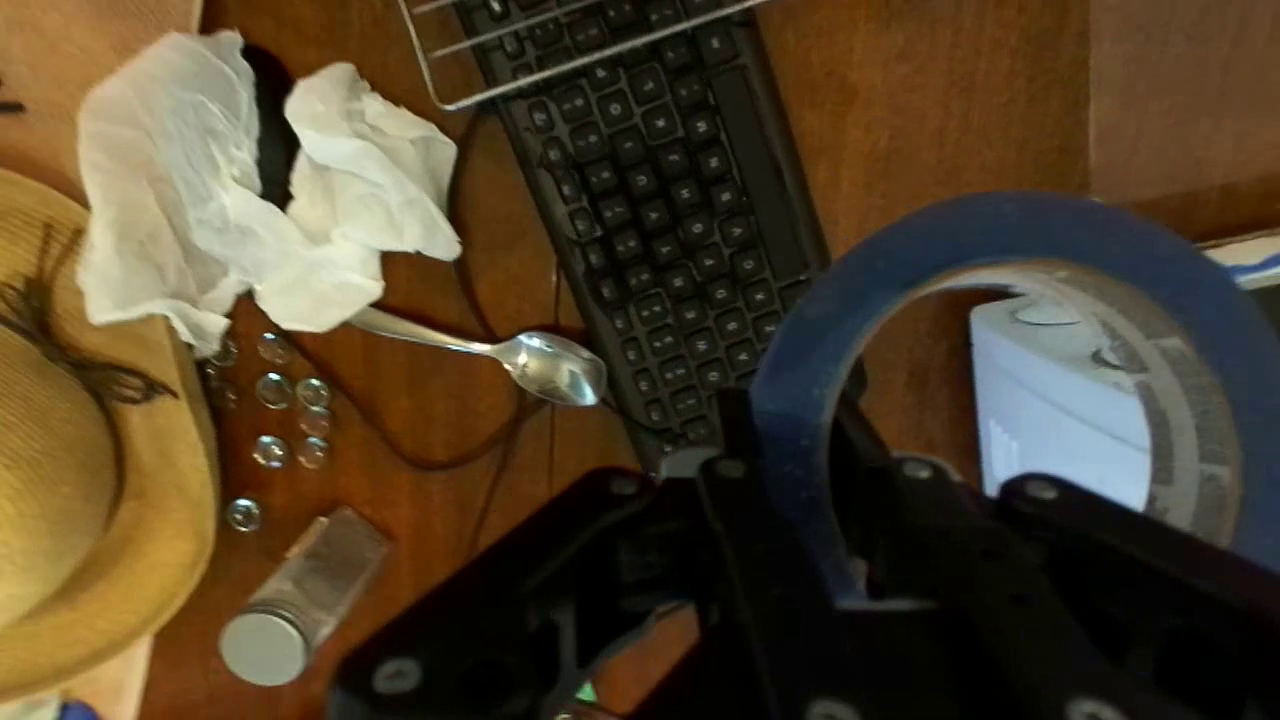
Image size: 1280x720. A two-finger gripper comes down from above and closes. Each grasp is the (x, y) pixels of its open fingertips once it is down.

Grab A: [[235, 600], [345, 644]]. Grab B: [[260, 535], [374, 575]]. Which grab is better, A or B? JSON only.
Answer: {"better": "A", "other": "misses"}

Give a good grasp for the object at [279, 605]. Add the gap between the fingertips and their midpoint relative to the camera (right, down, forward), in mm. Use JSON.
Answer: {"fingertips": [[243, 574], [346, 646]], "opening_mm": 65, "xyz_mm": [-183, 129, 384]}

